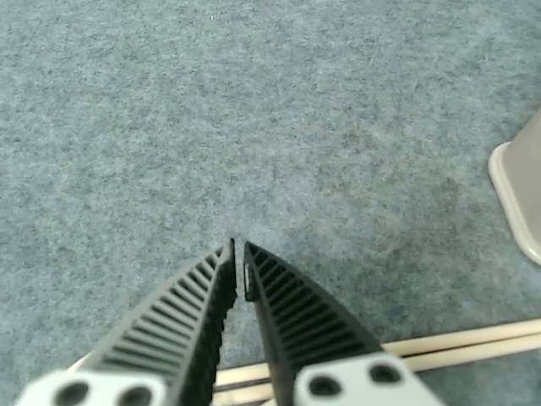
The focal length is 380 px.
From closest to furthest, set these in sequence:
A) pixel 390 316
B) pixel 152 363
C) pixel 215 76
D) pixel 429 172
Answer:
pixel 152 363 → pixel 390 316 → pixel 429 172 → pixel 215 76

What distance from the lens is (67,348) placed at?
0.173m

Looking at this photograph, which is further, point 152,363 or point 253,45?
point 253,45

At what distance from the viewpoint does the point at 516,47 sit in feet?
0.792

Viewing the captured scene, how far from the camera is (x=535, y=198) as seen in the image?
185 millimetres

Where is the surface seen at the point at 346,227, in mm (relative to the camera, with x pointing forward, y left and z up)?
(192, -39, -12)

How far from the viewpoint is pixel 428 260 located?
183mm

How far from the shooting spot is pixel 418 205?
0.195 metres

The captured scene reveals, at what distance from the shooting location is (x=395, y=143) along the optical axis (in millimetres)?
213

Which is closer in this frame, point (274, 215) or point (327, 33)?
point (274, 215)

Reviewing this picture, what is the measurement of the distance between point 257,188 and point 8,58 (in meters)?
0.202

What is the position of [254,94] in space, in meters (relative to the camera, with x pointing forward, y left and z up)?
(0.235, 0.010, 0.067)

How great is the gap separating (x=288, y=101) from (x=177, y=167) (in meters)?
0.077

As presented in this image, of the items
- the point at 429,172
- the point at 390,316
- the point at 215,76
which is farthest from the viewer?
the point at 215,76

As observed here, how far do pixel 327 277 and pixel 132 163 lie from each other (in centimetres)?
12.5

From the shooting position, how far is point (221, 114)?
0.229 meters

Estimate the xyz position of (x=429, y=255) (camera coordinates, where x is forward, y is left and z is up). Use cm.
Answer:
(18.3, -7.7, -2.5)

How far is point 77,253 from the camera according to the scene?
19.3cm

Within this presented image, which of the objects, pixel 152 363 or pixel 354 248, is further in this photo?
pixel 354 248

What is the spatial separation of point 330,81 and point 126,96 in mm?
127

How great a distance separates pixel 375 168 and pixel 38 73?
0.225 m

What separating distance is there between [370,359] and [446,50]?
0.230 metres

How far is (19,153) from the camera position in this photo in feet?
0.732
